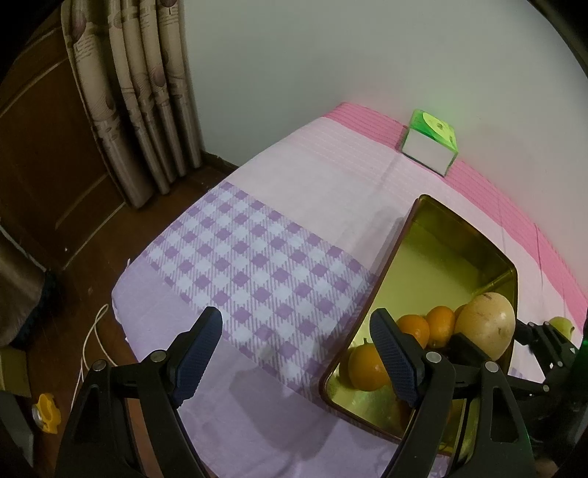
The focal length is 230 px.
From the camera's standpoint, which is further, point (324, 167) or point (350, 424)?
point (324, 167)

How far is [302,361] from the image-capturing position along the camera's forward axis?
172mm

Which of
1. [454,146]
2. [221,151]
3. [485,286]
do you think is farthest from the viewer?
[221,151]

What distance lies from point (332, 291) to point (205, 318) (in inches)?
5.33

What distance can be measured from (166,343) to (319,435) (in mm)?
153

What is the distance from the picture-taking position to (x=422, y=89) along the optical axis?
325mm

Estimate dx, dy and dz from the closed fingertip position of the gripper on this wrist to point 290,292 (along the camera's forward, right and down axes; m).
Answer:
(0.073, -0.004, 0.005)

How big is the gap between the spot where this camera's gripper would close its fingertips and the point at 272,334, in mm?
67

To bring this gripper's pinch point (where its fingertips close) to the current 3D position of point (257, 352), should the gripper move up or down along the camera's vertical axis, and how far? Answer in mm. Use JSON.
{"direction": "down", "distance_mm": 52}

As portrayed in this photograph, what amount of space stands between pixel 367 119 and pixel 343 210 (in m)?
0.28

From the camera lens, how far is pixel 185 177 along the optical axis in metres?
0.98

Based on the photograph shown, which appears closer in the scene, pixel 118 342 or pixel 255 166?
pixel 255 166

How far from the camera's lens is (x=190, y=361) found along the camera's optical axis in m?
0.07

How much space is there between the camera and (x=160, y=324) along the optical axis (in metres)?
0.17

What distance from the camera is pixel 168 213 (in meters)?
0.88

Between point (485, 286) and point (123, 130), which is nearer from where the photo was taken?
point (485, 286)

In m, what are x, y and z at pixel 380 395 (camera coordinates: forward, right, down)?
(0.157, 0.075, 0.129)

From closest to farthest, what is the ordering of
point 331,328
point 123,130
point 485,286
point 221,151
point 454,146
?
1. point 331,328
2. point 485,286
3. point 454,146
4. point 123,130
5. point 221,151

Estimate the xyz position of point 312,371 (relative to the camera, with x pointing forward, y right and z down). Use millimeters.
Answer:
(168, 14, 102)

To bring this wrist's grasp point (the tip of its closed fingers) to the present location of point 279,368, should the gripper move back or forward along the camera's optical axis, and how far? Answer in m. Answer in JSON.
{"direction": "forward", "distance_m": 0.037}

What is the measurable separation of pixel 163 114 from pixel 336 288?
2.960ft

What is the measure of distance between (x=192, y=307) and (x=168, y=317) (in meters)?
0.03

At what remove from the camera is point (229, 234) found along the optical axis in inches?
9.07

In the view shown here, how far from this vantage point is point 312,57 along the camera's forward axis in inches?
15.73

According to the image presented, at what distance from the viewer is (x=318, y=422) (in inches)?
5.68

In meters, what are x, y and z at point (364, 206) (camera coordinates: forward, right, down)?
(0.266, 0.086, -0.051)

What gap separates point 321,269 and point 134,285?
0.20 m
